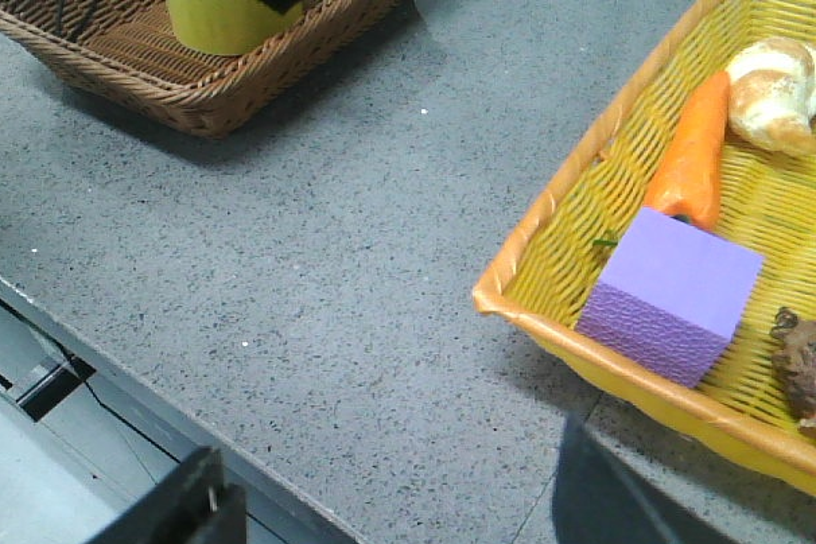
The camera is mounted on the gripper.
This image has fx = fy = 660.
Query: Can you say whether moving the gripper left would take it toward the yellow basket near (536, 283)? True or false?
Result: false
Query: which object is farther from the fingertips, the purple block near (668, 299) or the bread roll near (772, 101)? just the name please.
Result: bread roll
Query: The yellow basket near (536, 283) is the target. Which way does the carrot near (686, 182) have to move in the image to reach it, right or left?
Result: left
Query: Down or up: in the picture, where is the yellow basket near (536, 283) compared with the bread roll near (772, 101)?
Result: down
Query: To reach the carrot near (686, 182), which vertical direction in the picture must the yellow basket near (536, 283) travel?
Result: up
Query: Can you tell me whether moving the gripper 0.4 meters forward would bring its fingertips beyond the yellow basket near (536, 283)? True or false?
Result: true
